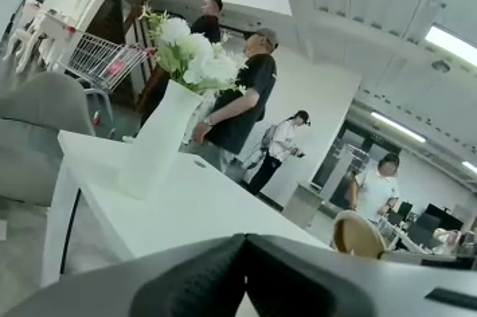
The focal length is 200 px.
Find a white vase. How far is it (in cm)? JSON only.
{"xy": [152, 153], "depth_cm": 36.3}
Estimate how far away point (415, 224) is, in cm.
238.5
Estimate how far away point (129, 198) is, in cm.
34.7
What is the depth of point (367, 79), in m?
3.239
